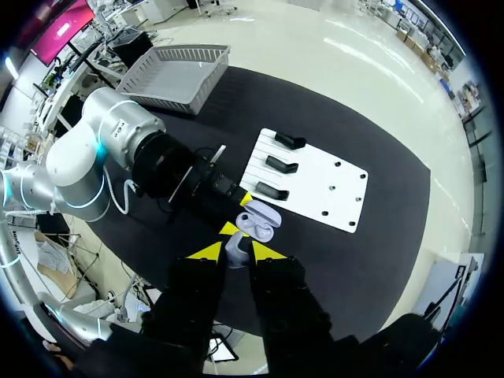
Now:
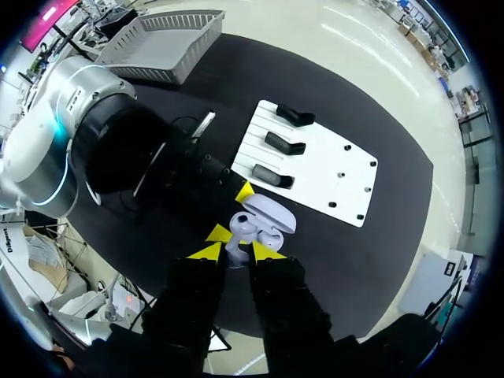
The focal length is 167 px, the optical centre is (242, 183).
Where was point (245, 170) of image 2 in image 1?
[250, 186]
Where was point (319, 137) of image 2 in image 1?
[311, 157]
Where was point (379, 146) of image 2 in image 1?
[370, 159]
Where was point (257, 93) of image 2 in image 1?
[260, 122]
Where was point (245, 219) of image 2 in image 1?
[246, 217]
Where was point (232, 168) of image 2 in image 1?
[240, 185]
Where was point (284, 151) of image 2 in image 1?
[282, 170]
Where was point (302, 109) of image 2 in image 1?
[296, 134]
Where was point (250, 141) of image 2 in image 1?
[254, 163]
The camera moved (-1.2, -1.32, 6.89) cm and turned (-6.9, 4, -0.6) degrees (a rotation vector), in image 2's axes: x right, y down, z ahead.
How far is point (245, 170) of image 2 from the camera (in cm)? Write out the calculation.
Same point in image 1: (250, 186)
Lens distortion: small
Corrected for the turn = (250, 186) rotated by (6.9, -4, 0.6) degrees = (238, 166)
Parallax in x = 238 - 245 = -7 px, too small to triangulate
Depth ~ 28.4 cm
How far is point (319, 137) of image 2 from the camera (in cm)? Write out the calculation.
Same point in image 1: (311, 157)
Lens distortion: too large to triangulate
Depth ~ 28.9 cm
